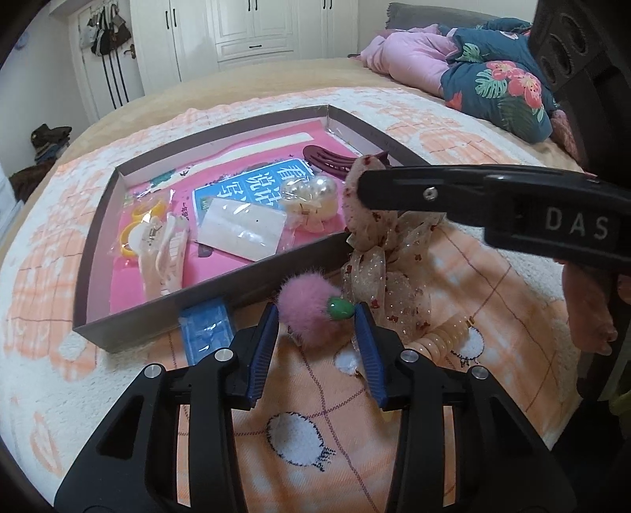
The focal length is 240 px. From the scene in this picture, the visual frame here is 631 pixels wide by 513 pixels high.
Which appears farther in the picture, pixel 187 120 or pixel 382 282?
pixel 187 120

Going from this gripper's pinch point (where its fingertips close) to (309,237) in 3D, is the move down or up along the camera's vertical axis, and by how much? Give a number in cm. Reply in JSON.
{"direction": "up", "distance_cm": 4.5}

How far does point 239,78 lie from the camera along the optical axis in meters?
0.766

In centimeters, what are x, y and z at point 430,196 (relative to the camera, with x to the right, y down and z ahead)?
(4.4, -2.1, 8.4)

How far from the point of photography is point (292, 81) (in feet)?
2.067

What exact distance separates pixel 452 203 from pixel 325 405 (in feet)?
0.357

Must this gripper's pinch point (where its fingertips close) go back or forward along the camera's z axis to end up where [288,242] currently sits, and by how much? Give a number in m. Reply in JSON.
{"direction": "forward", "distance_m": 0.039}

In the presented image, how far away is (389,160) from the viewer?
0.216 m

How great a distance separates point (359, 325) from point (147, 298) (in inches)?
5.35

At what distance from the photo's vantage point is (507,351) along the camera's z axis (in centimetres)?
11.2

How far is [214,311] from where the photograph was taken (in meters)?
0.118

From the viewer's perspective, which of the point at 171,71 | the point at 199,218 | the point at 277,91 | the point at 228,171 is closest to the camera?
the point at 199,218

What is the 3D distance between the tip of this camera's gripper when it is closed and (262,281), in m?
0.035

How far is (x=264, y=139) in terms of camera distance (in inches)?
11.43

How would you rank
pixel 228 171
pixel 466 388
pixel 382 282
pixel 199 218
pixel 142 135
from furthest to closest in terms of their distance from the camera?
pixel 142 135
pixel 228 171
pixel 199 218
pixel 382 282
pixel 466 388

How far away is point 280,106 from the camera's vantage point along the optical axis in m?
0.386

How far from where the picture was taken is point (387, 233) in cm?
12.6

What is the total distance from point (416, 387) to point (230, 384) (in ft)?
0.192

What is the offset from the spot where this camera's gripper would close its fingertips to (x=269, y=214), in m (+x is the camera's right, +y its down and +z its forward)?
(-0.032, -0.061, 0.039)

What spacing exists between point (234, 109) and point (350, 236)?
0.421 m

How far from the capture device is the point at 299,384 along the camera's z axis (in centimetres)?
11.3

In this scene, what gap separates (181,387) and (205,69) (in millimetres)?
2692

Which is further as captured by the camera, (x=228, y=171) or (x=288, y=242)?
(x=228, y=171)

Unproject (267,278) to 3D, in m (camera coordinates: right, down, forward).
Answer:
(-0.026, 0.015, 0.135)

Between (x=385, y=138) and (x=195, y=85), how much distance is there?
1026mm

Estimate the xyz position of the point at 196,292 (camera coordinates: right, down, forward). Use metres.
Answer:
(-0.062, 0.021, 0.115)

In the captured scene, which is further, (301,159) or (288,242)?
(301,159)
